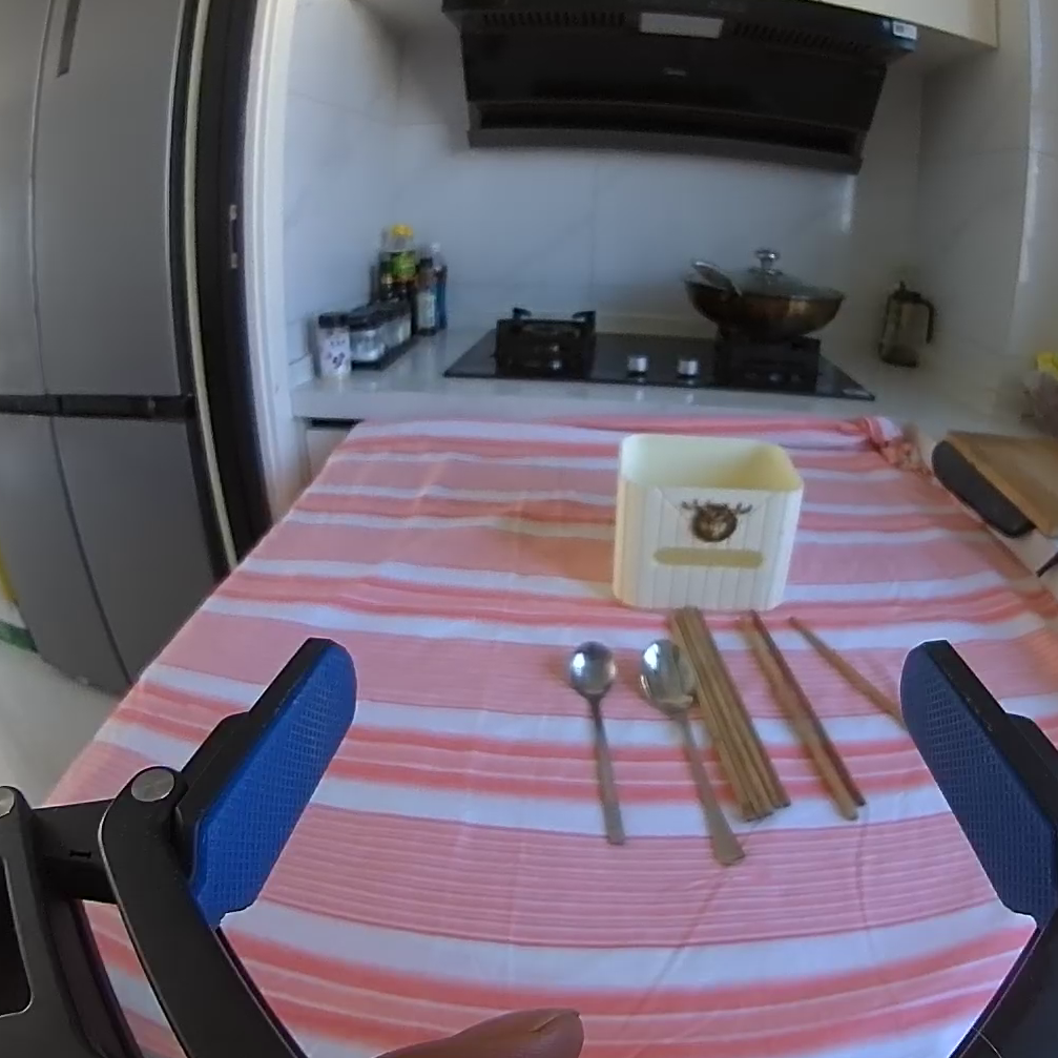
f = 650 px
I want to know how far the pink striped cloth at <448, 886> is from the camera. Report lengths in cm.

Depth: 29.6cm.

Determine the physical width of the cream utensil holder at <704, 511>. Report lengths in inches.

Around 6.2in across.

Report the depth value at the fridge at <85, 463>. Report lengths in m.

Roughly 0.951m.

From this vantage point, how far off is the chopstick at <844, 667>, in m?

0.499m from the camera.

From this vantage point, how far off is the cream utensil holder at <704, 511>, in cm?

Estimated at 53.7cm.

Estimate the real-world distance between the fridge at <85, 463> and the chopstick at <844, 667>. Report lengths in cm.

approx 133.4cm

